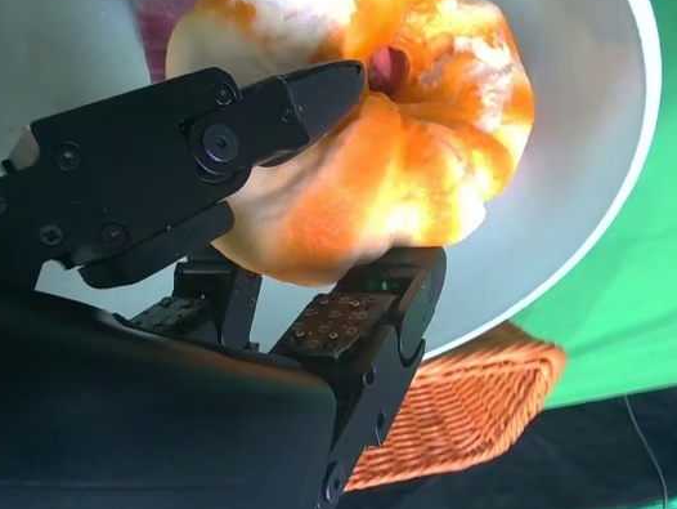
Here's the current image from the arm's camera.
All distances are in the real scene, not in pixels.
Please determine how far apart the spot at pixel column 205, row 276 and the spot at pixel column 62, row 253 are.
around 5.9 cm
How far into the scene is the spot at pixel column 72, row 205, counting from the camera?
around 6.9 cm
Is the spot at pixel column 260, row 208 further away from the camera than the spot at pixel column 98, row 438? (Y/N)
Y
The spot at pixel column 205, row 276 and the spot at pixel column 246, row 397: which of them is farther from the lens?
the spot at pixel column 205, row 276
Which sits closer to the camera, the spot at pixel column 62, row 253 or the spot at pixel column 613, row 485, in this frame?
the spot at pixel column 62, row 253
